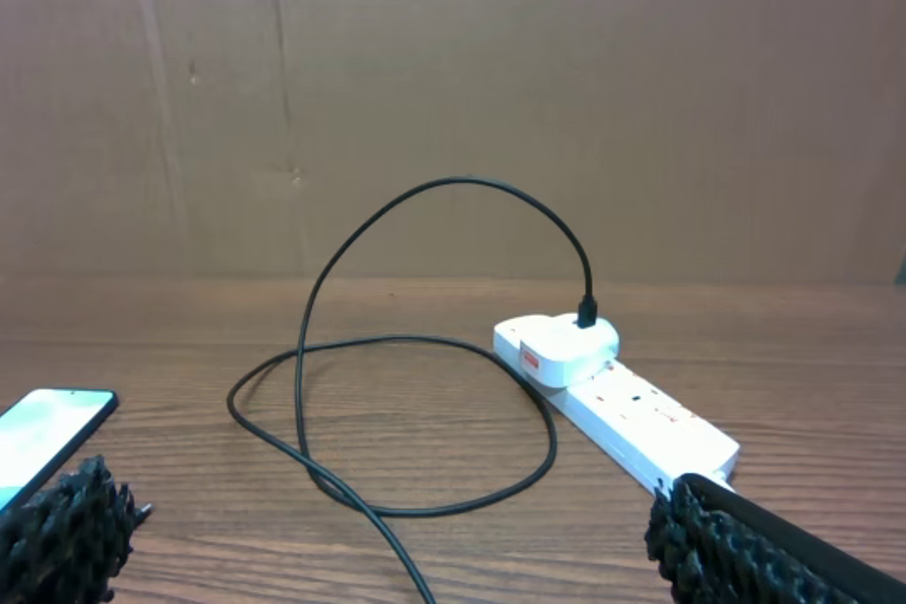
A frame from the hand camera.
the white power strip near (661, 442) forward separation from the fingertips along the gripper's axis (millimeters): 196
remaining stroke from the jaw tips to the phone near (0, 467) (millimeters): 203
the phone near (0, 467) left or right of hand: left
the white power strip near (661, 442) side relative to gripper (left/right): right
